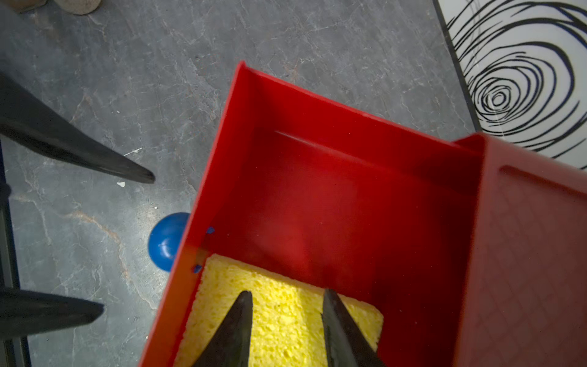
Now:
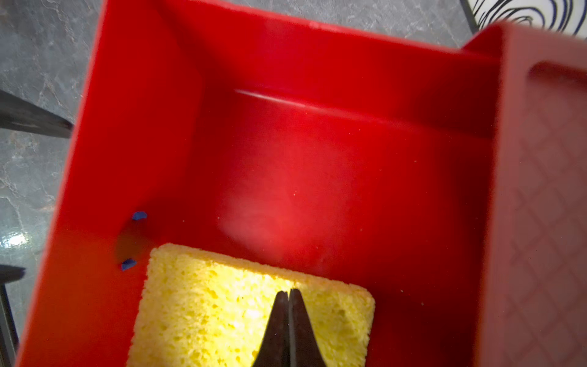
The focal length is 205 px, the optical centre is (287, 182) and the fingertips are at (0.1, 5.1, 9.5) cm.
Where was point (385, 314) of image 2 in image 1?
[390, 327]
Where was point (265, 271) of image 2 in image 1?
[297, 284]
